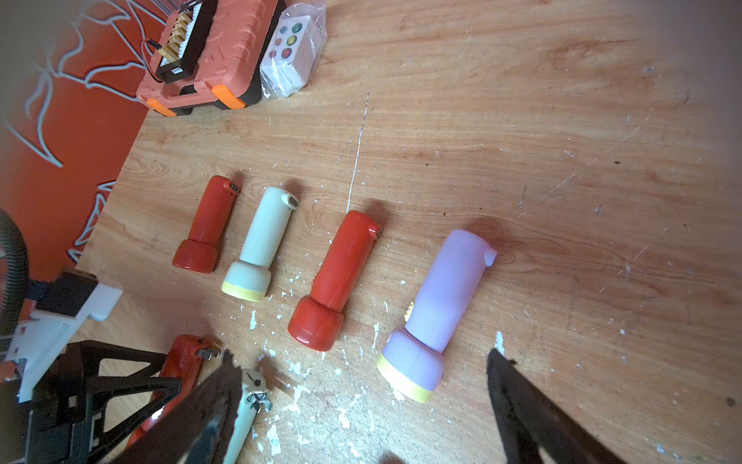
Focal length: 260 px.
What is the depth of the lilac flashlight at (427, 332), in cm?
18.2
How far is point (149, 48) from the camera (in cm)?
59.7
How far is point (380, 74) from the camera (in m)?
0.331
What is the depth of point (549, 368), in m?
0.187
